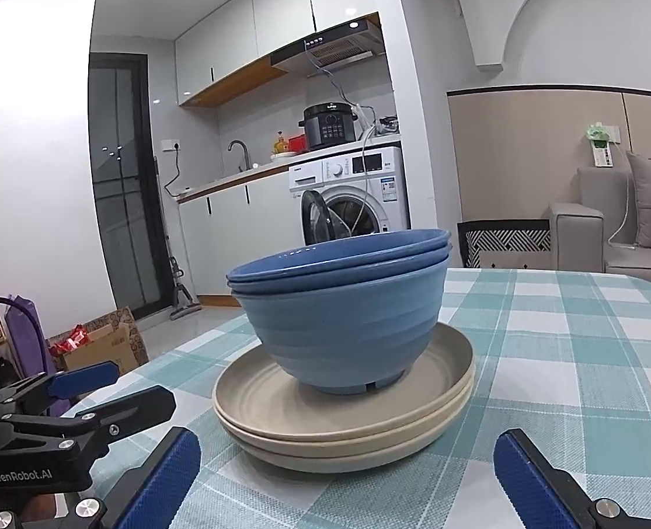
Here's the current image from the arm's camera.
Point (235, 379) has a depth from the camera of 29 centimetres.
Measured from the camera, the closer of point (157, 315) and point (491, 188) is point (491, 188).
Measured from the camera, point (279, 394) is 27 centimetres away.
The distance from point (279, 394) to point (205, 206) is 237 centimetres.
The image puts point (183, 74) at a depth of 248 centimetres.
